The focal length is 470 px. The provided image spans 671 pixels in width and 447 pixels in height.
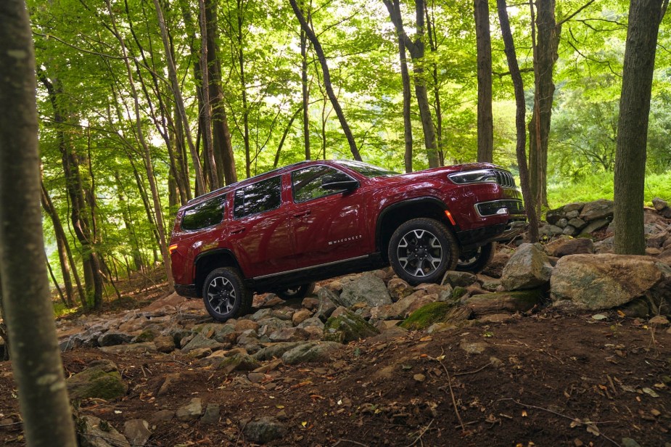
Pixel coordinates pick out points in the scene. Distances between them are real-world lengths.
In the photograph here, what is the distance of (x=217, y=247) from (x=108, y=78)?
25.8ft

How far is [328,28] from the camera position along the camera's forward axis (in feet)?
46.3

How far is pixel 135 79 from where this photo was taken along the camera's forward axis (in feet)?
44.8

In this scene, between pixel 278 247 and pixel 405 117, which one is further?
pixel 405 117

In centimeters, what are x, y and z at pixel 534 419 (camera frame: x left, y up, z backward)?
(-116, -114, -275)

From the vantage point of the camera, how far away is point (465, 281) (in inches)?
237

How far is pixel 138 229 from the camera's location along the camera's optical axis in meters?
18.5

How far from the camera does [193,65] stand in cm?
1396

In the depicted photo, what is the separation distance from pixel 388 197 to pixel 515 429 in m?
3.94

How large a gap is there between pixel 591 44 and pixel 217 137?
1222cm

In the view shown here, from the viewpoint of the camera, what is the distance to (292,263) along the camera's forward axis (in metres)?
7.11

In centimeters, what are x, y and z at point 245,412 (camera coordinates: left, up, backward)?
(66, -139, -348)

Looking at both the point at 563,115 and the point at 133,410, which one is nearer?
the point at 133,410

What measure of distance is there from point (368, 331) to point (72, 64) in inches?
435

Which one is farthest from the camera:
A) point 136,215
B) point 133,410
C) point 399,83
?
point 136,215

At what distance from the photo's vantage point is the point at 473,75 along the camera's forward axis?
14.5 meters

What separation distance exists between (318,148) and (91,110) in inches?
328

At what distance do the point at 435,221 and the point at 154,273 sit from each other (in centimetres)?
2092

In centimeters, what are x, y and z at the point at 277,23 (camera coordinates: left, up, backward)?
(178, 614, -1456)

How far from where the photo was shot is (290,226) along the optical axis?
23.0 ft

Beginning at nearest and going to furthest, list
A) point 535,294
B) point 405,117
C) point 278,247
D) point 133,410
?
point 133,410 → point 535,294 → point 278,247 → point 405,117

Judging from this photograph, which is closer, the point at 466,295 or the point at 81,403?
the point at 81,403

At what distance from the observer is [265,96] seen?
14.4 metres
